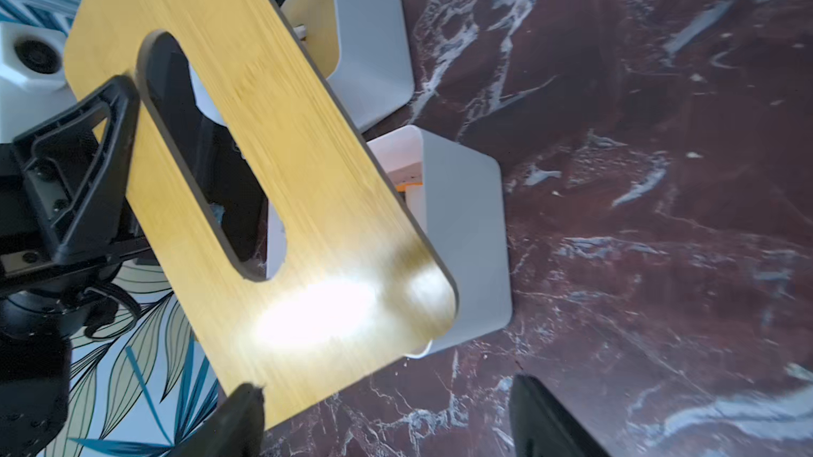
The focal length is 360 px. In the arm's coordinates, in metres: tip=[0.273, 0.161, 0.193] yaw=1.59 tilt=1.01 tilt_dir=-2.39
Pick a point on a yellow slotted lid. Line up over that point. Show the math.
Yellow slotted lid: pixel (258, 151)
Going straight down, the gripper lands at: (610, 329)
Gap right in the image ≈ -0.053 m
Gap up in the image ≈ 0.071 m
Image right, in the arm's axes = (cos(yaw), sin(yaw)) = (cos(1.59), sin(1.59)) = (-0.019, 1.000)
Image up, in the arm's axes = (-sin(yaw), cos(yaw)) = (-1.000, -0.019)
Move = gap right · image right + gap up · image up = -0.053 · (-0.019, 1.000) + 0.071 · (-1.000, -0.019) = (-0.070, -0.054) m
New position = tip + move = (0.273, 0.161) + (-0.070, -0.054) = (0.203, 0.107) m
Distance to move = √((-0.070)² + (-0.054)²) = 0.088 m
Lined up already (within 0.02 m)? 0.088 ≥ 0.02, so no
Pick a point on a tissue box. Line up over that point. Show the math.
Tissue box: pixel (458, 217)
Going straight down, the gripper lands at: (610, 329)
Gap right in the image ≈ -0.059 m
Gap up in the image ≈ 0.062 m
Image right, in the arm's axes = (cos(yaw), sin(yaw)) = (cos(1.59), sin(1.59)) = (-0.019, 1.000)
Image up, in the arm's axes = (-sin(yaw), cos(yaw)) = (-1.000, -0.019)
Move = gap right · image right + gap up · image up = -0.059 · (-0.019, 1.000) + 0.062 · (-1.000, -0.019) = (-0.061, -0.060) m
New position = tip + move = (0.273, 0.161) + (-0.061, -0.060) = (0.212, 0.101) m
Distance to move = √((-0.061)² + (-0.060)²) = 0.086 m
Lined up already (within 0.02 m)? 0.086 ≥ 0.02, so no
